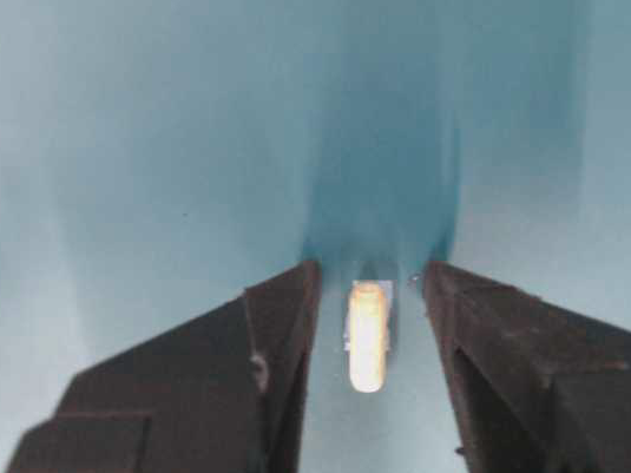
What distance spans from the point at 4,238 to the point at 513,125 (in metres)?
0.106

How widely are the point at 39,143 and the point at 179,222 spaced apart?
0.102 feet

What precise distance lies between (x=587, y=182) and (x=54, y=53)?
0.356ft

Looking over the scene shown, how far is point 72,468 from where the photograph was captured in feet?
0.236

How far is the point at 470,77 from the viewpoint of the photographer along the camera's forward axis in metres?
0.150

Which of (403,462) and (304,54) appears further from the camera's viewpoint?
(403,462)

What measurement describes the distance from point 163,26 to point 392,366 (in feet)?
0.280

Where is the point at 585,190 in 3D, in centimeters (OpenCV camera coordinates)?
(5.6, -0.9, 15.8)

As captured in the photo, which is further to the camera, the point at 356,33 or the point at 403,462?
the point at 403,462

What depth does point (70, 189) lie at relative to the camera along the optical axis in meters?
0.154

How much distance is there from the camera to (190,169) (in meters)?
0.154

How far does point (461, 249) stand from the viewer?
0.161 m

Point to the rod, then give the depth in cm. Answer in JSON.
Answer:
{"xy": [368, 336], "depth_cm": 15.7}

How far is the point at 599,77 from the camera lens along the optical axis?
0.151 meters

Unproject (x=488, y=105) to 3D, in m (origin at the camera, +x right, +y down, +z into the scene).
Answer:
(0.034, -0.026, 0.152)

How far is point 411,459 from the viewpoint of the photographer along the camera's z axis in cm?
17.6

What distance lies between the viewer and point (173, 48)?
5.78 inches
